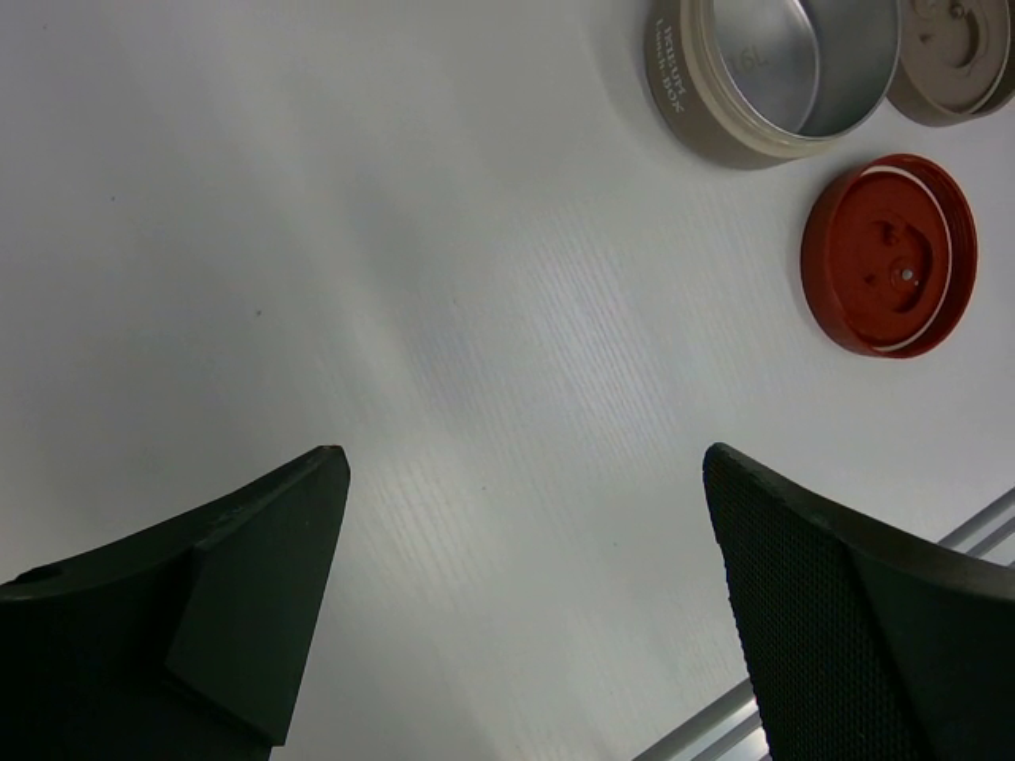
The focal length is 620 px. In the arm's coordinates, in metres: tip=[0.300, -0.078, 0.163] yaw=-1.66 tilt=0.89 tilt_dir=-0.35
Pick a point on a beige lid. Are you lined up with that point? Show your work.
Beige lid: pixel (957, 64)
Where the gripper would land, going straight down: (426, 415)
Gap right in the picture ≈ 0.322 m
Gap up in the picture ≈ 0.206 m
Picture right, in the arm's axes = (cos(yaw), sin(yaw)) = (cos(-1.66), sin(-1.66)) = (-0.089, -0.996)
Picture up, in the arm's axes = (-sin(yaw), cos(yaw)) = (0.996, -0.089)
Move = gap right · picture right + gap up · picture up = 0.322 · (-0.089, -0.996) + 0.206 · (0.996, -0.089) = (0.177, -0.339) m
New position = tip + move = (0.300, -0.078) + (0.177, -0.339) = (0.477, -0.417) m
Distance to move = √(0.177² + (-0.339)²) = 0.382 m
Lined up (within 0.02 m)? 0.382 ≥ 0.02, so no
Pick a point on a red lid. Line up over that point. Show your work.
Red lid: pixel (890, 238)
Where the gripper would land, going straight down: (426, 415)
Gap right in the picture ≈ 0.274 m
Gap up in the picture ≈ 0.098 m
Picture right, in the arm's axes = (cos(yaw), sin(yaw)) = (cos(-1.66), sin(-1.66)) = (-0.089, -0.996)
Picture up, in the arm's axes = (-sin(yaw), cos(yaw)) = (0.996, -0.089)
Move = gap right · picture right + gap up · picture up = 0.274 · (-0.089, -0.996) + 0.098 · (0.996, -0.089) = (0.073, -0.282) m
New position = tip + move = (0.300, -0.078) + (0.073, -0.282) = (0.373, -0.360) m
Distance to move = √(0.073² + (-0.282)²) = 0.291 m
Already lined up (within 0.02 m)? 0.291 ≥ 0.02, so no
